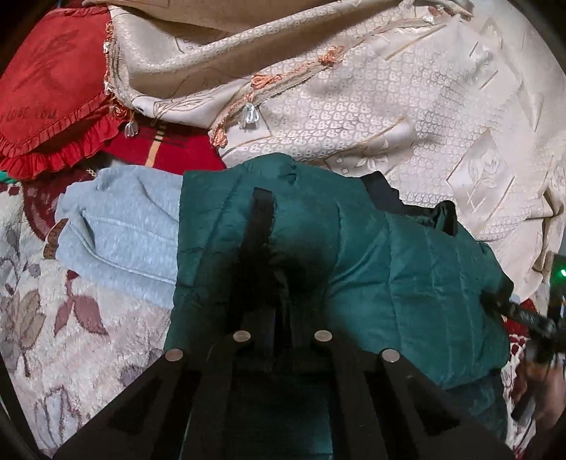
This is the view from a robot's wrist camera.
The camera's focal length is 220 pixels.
What's the camera-distance offset of the point at (174, 70) beyond the point at (400, 328)? Use centimetres. Number only.
5

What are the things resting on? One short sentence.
They are resting on a piece of furniture covered in pale floral fabric.

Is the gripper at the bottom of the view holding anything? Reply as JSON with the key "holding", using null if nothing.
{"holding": null}

For this image, determine the depth of the green quilted jacket at (407, 283). Use centimetres. Number only.
16

What's the depth to the point at (329, 136)? Use centimetres. Number only.
22

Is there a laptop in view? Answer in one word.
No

